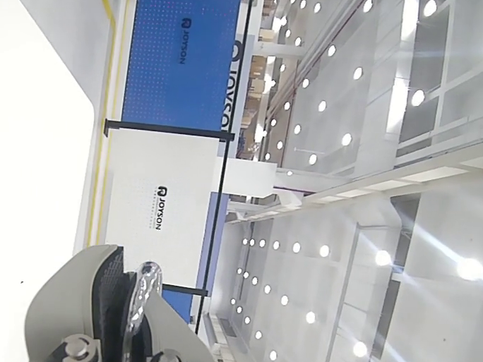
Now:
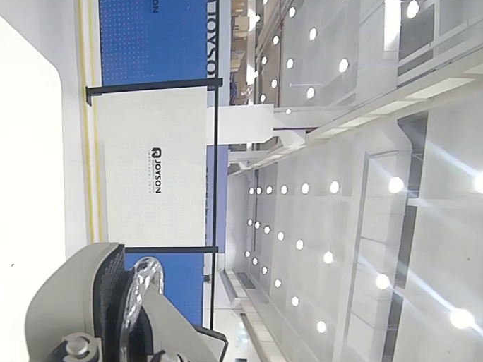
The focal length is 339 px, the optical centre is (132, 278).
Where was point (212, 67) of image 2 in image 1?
[225, 120]
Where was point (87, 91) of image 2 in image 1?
[106, 123]
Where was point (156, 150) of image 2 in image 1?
[162, 189]
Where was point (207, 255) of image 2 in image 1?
[196, 296]
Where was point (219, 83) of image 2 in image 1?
[231, 137]
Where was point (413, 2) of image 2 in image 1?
[419, 92]
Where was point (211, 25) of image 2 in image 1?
[230, 82]
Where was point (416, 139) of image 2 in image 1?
[406, 218]
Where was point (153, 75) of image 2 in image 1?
[170, 120]
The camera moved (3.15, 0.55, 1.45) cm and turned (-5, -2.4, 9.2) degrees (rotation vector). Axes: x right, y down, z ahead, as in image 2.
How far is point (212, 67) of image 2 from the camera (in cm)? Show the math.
In image 1: (225, 120)
Lens distortion: too large to triangulate
Depth by eye: about 283.2 cm
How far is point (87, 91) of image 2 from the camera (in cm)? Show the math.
In image 1: (106, 123)
Lens distortion: small
With the camera's turn undone = (106, 123) rotated by (5, 2.4, -9.2) degrees = (91, 92)
Disparity in x = 91 - 87 = 4 px, too small to triangulate
Depth by eye: about 295.9 cm
